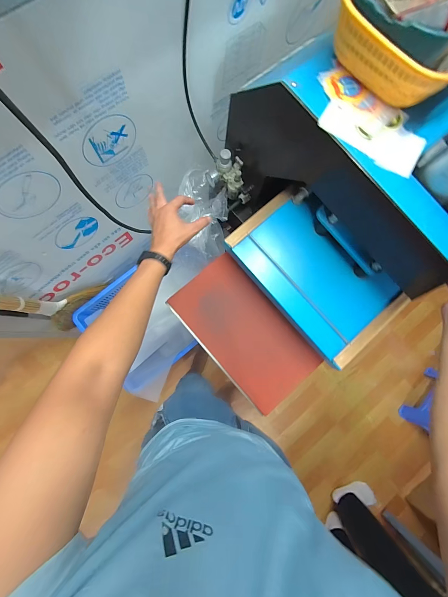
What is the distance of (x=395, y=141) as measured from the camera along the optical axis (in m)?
0.436

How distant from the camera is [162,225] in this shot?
52.8cm

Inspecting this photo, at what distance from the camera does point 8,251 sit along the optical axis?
0.648m

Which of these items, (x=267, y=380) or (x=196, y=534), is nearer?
(x=196, y=534)

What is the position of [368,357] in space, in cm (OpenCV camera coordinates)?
(83.6, 34.3, 152.1)

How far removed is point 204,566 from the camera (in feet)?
0.653

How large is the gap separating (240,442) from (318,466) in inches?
50.35

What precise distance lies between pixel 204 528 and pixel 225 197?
29.10 inches

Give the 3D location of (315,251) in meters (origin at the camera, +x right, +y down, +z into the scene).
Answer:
(0.235, -0.122, 0.678)

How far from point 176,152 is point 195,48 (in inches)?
12.71

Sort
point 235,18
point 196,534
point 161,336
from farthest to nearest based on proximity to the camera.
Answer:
point 161,336, point 235,18, point 196,534

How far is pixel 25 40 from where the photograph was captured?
1.164 ft

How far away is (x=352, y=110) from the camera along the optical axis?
1.415 feet

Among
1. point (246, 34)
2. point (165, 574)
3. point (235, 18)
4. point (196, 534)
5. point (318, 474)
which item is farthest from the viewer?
point (318, 474)

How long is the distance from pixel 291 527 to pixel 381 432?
1.456 meters

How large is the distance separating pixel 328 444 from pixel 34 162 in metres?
1.711

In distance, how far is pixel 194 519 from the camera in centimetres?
23.5

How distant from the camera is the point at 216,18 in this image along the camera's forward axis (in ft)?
1.636

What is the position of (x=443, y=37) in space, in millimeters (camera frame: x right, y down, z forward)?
(298, -356, 358)

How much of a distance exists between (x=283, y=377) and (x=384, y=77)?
2.081 feet

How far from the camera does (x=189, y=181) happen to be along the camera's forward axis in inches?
29.06

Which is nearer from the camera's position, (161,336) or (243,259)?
(243,259)
